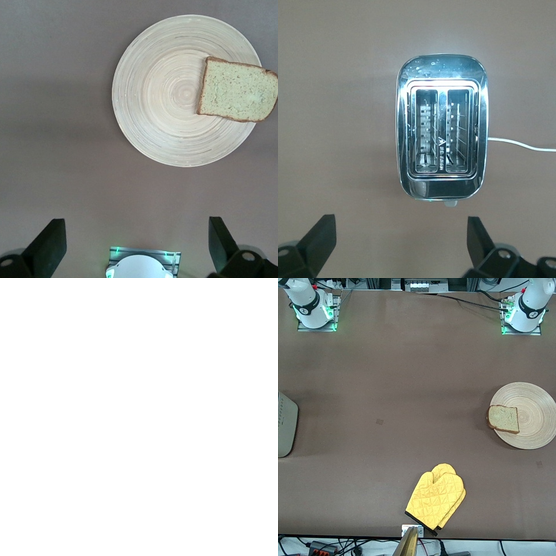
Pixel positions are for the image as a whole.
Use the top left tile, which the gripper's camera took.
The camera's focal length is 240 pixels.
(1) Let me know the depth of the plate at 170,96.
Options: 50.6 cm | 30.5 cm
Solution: 50.6 cm
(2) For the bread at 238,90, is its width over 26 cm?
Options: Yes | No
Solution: No
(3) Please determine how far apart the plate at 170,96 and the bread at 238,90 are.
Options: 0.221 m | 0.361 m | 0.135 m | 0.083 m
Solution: 0.135 m
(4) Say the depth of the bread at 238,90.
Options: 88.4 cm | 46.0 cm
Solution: 46.0 cm
